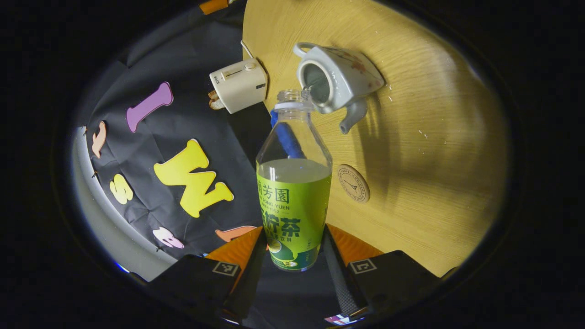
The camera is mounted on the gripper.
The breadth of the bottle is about 2.0in.
